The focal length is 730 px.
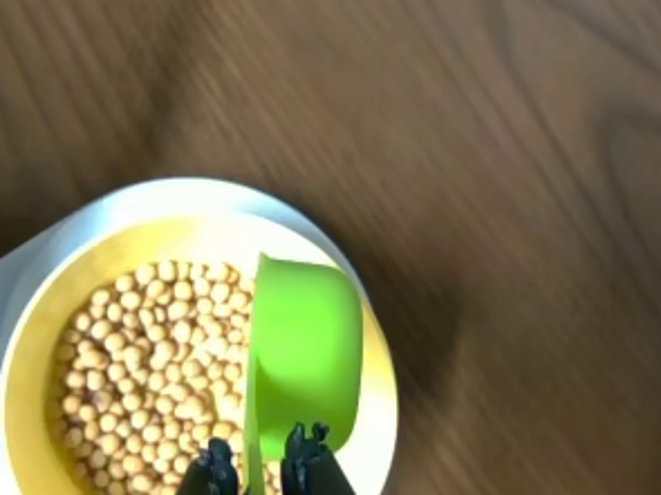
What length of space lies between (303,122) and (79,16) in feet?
0.37

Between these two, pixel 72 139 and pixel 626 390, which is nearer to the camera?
pixel 72 139

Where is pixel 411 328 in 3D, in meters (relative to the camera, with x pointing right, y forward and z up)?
(0.034, 0.323, -0.035)

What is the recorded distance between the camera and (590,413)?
1.094 feet

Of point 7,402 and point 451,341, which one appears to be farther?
point 451,341

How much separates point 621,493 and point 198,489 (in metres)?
0.29

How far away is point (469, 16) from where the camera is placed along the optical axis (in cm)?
36.3

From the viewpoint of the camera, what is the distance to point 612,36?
1.242 feet

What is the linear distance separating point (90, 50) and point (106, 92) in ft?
0.07

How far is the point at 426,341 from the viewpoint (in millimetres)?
323

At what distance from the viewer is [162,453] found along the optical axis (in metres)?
0.24

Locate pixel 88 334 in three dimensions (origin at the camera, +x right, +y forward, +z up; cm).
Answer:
(-8.1, 23.6, -2.9)

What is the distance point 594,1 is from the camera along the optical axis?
0.38m

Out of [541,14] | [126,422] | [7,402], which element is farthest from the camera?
[541,14]

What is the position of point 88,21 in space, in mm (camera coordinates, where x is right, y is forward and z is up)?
(-110, 320, 103)

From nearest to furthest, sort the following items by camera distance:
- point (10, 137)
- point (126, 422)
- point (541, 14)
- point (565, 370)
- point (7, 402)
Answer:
point (7, 402)
point (126, 422)
point (10, 137)
point (565, 370)
point (541, 14)

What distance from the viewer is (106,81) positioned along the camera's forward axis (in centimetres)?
31.6

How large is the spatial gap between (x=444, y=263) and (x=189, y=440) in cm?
14.5

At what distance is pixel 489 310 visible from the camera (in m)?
0.33

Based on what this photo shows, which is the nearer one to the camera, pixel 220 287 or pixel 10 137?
pixel 220 287

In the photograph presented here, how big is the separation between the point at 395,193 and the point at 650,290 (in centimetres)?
12.6

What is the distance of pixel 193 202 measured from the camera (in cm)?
27.2

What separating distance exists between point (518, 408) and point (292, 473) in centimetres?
25.7
